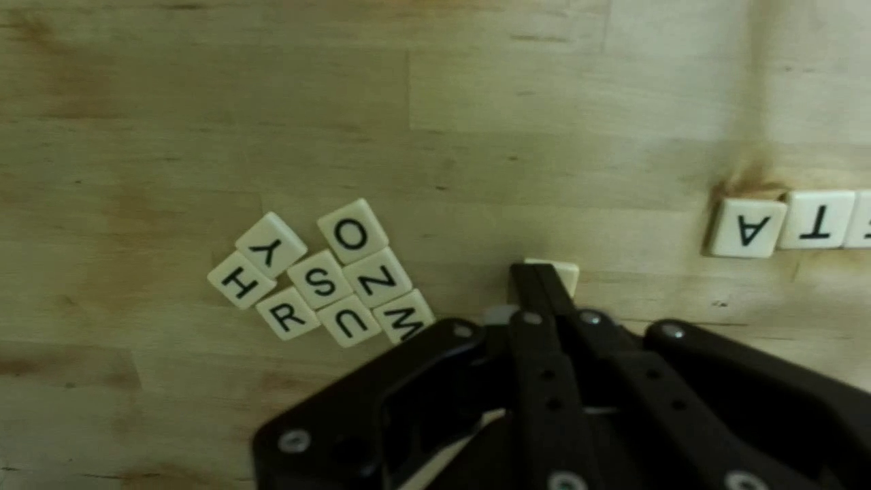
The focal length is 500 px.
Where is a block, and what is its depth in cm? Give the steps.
Location: (352, 230)
Opposite edges: (341, 208), (365, 256)
Span in pixels = sqrt((365 - 341)^2 + (256 - 208)^2) = 54 px
Physical span ≈ 1.8 cm
Distance from the camera = focal length * physical span / span in pixels = 500 * 1.8 / 54 = 16.7 cm
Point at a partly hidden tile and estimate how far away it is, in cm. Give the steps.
Location: (237, 278)
Opposite edges: (221, 263), (261, 298)
Span in pixels = sqrt((261 - 221)^2 + (298 - 263)^2) = 53 px
Physical span ≈ 1.8 cm
Distance from the camera = focal length * physical span / span in pixels = 500 * 1.8 / 53 = 17.0 cm
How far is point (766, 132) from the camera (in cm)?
14.7
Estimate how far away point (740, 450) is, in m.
0.075
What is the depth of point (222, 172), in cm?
16.6
